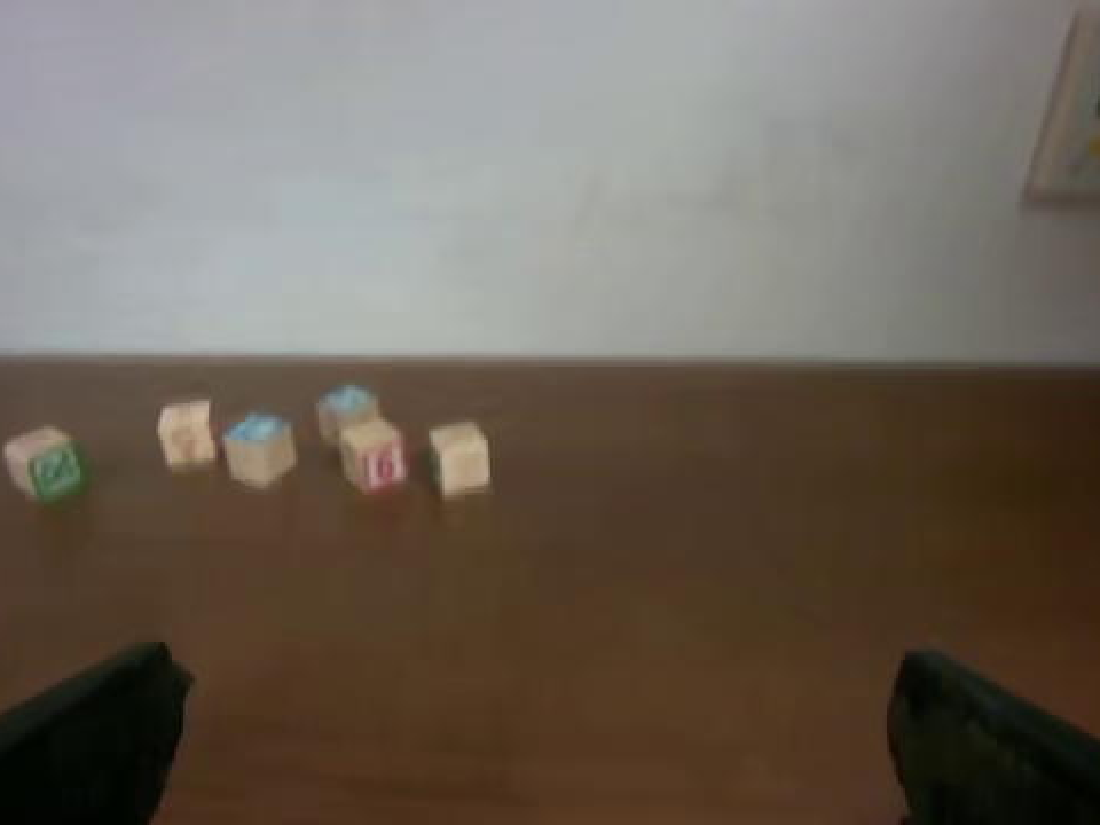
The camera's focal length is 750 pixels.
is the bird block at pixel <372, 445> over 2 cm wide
yep

